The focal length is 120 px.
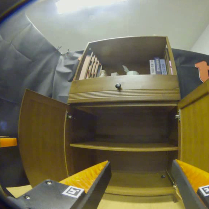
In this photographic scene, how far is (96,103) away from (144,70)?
1.879 feet

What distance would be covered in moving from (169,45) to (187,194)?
80.1 centimetres

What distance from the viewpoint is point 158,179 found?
1.652 ft

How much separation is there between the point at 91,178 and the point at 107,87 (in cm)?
44.0

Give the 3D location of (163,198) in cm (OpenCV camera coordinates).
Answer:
(24.5, 54.0, 33.7)

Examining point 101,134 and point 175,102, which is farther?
point 101,134

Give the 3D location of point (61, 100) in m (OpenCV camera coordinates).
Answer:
(-0.383, -0.043, 0.969)

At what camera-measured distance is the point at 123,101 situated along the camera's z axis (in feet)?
1.548

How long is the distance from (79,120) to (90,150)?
248 mm

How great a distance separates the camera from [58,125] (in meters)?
0.496

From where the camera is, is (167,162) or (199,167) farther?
(167,162)

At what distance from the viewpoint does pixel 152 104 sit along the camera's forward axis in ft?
1.424

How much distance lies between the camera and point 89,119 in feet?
2.499

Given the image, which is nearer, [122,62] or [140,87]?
[140,87]

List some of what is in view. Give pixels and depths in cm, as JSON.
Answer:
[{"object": "brown shoe cabinet", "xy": [125, 90], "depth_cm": 47.1}, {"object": "bare inner shelf", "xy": [125, 146], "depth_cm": 47.8}]

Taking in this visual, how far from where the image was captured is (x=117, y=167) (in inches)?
28.02

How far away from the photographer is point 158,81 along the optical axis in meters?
0.440

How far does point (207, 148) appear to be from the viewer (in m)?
0.168
